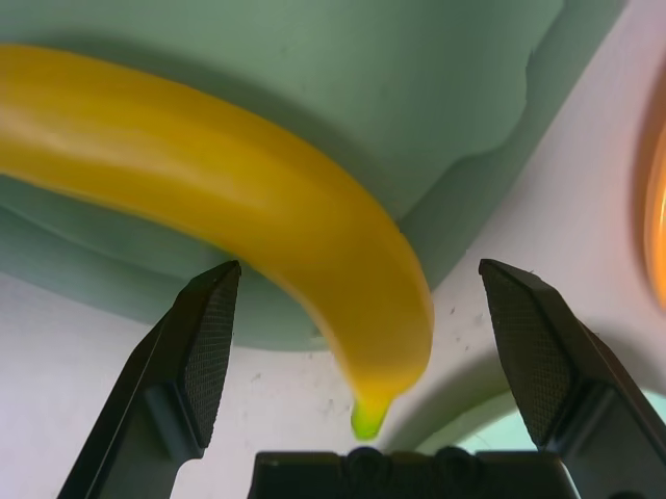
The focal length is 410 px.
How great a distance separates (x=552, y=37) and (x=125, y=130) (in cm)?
14.0

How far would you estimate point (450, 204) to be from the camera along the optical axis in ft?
0.487

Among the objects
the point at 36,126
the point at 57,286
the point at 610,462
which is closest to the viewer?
the point at 610,462

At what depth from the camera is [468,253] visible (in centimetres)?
15.5

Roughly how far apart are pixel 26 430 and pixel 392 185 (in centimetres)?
15.4

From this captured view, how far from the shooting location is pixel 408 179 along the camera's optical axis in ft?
0.470

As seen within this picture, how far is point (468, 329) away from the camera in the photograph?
16.4 centimetres

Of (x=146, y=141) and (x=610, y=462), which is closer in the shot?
(x=610, y=462)

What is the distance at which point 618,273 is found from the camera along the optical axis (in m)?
0.172

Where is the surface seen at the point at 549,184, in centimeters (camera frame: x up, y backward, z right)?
(2.5, -15.4, 8.4)

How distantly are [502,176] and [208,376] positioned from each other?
0.396 ft

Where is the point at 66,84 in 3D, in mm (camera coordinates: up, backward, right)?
(40, -98, -63)

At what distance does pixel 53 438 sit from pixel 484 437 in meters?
0.165

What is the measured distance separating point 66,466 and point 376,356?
12.2cm

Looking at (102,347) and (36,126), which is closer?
(36,126)

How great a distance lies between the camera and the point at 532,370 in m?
0.094

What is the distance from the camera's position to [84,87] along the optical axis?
9.8cm

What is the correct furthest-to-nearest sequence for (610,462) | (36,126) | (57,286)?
1. (57,286)
2. (36,126)
3. (610,462)

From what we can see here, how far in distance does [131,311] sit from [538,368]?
123 mm

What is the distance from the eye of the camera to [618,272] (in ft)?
0.564

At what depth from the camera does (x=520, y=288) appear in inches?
4.04

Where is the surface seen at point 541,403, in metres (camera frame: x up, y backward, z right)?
(-0.034, -0.089, 0.047)
